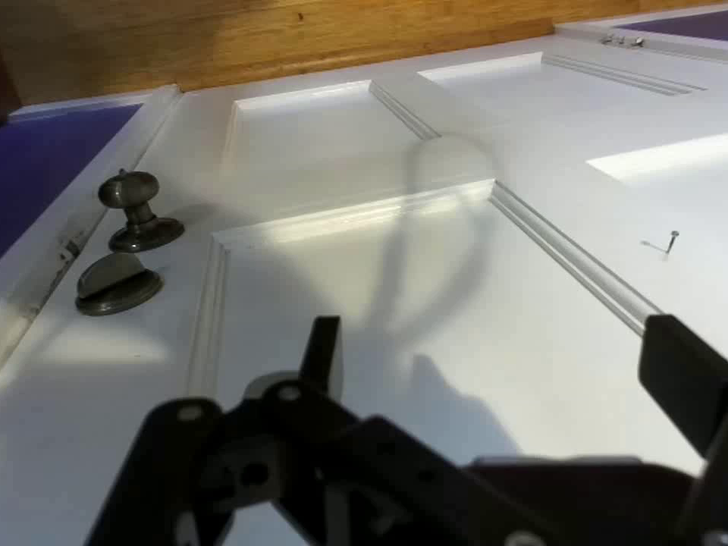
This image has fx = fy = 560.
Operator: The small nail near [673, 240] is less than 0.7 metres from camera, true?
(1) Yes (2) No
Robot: 1
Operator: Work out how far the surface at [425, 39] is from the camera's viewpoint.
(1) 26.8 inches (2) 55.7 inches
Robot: 2
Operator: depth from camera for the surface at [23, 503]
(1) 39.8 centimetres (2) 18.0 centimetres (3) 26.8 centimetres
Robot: 3
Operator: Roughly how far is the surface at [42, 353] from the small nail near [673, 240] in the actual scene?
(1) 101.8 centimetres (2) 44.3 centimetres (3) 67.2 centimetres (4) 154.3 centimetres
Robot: 2
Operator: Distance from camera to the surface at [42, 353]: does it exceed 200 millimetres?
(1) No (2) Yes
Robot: 2
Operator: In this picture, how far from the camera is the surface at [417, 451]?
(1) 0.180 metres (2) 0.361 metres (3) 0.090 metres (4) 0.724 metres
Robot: 3
